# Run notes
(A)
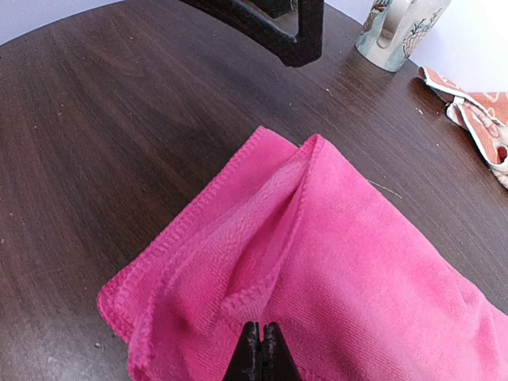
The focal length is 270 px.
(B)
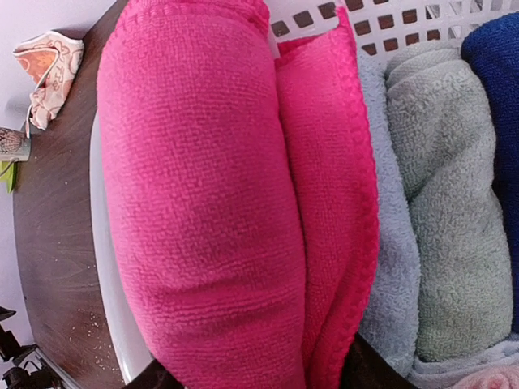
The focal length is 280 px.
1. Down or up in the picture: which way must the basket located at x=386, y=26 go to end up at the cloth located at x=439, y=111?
down
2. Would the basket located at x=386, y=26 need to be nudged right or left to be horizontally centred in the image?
left
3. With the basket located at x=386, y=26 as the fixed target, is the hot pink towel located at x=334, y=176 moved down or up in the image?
up
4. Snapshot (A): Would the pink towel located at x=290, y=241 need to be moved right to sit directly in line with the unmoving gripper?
no
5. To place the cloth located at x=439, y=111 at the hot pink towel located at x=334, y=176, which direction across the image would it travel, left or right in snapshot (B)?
left
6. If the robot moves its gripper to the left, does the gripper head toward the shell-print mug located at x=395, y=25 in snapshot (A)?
no
